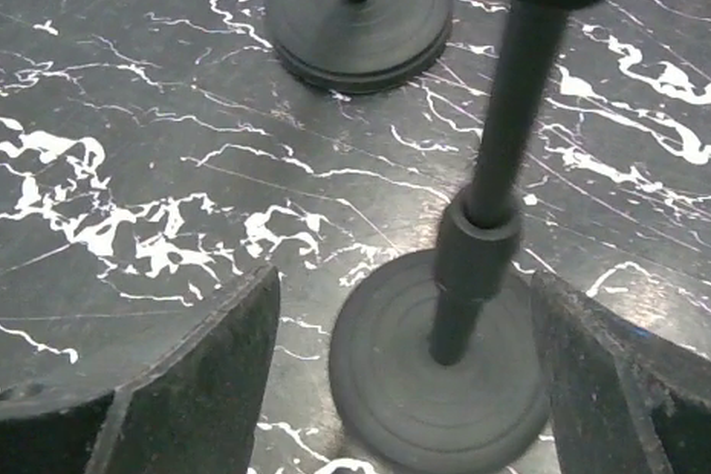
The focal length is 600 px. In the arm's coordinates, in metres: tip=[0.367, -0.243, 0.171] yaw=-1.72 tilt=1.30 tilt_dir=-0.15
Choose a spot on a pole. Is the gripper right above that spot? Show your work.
Pole: pixel (496, 182)
Where the gripper would land: (403, 378)
Offset right in the picture ≈ 0.022 m
Offset up in the picture ≈ 0.018 m
Picture right, in the arm's axes = (cos(yaw), sin(yaw)) = (cos(-1.72), sin(-1.72)) = (-0.149, -0.989)
Picture up, in the arm's axes = (-sin(yaw), cos(yaw)) = (0.989, -0.149)
Move = offset right × picture right + offset up × picture up = 0.022 × (-0.149, -0.989) + 0.018 × (0.989, -0.149) = (0.015, -0.024) m
New position = tip + move = (0.367, -0.243) + (0.015, -0.024) = (0.382, -0.267) m
Length of the move = √(0.015² + (-0.024)²) = 0.028 m
Lined up (within 0.02 m)? 0.028 ≥ 0.02, so no
